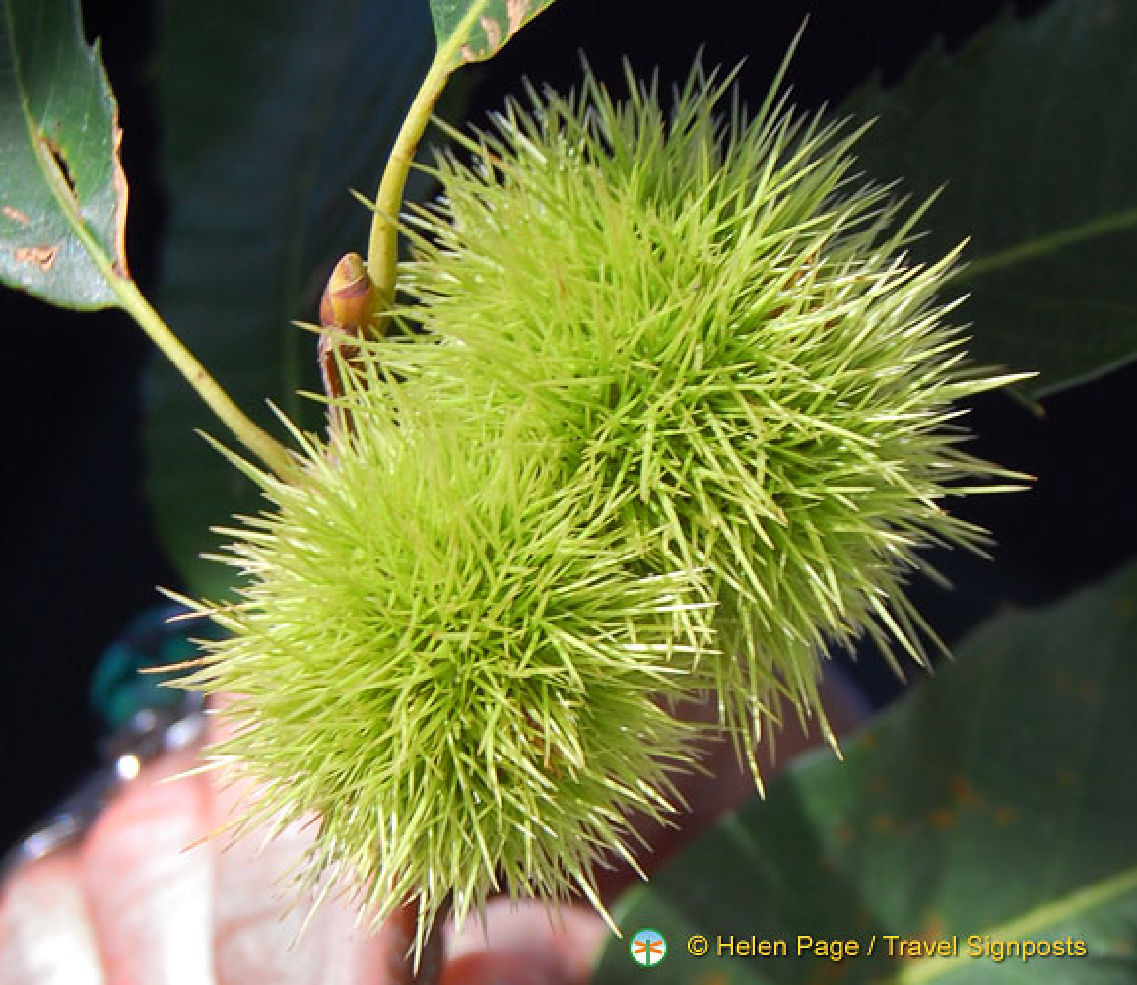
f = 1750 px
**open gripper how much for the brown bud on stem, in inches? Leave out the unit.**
0.2

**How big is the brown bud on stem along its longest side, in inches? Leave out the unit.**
0.7

